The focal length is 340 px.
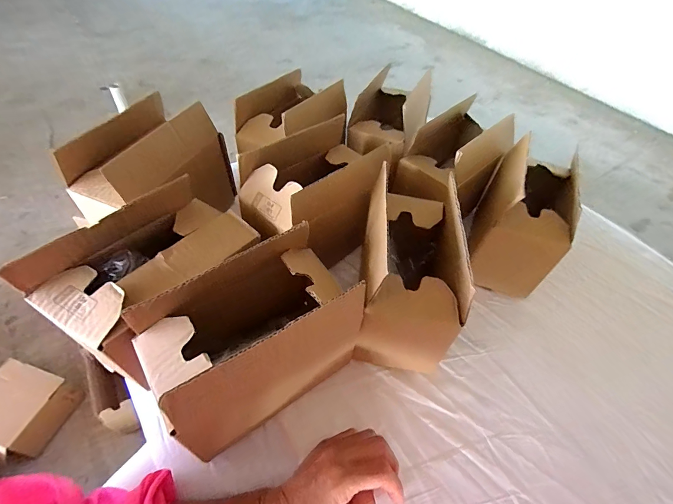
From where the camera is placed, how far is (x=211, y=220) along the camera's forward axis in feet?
1.234

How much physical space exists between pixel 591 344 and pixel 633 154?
2.406 metres

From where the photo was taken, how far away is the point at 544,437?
0.375 m

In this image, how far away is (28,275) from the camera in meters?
0.286

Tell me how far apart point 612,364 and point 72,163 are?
695 mm

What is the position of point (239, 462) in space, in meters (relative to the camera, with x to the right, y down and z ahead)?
(-0.097, 0.210, 0.343)

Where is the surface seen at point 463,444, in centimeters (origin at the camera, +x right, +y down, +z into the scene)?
(13.5, 20.5, 36.6)

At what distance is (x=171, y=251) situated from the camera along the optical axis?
1.129 ft

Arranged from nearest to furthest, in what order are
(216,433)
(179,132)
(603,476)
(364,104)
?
(216,433)
(603,476)
(179,132)
(364,104)

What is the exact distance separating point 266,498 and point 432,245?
340mm

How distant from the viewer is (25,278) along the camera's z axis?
285mm

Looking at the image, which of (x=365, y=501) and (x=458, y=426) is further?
(x=458, y=426)

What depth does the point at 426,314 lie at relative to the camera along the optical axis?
328mm

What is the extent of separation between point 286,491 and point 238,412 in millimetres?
88

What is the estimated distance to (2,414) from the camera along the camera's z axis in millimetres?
793

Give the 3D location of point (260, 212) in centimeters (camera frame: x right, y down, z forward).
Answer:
(-9.0, -4.6, 40.3)

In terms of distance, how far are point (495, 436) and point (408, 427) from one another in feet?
0.311

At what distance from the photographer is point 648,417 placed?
391 mm

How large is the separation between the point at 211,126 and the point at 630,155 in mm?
2652

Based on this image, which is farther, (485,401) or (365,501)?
(485,401)

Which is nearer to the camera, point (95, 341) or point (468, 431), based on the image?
point (95, 341)

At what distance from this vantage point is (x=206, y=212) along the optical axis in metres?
0.382

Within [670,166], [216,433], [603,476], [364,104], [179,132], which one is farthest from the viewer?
[670,166]
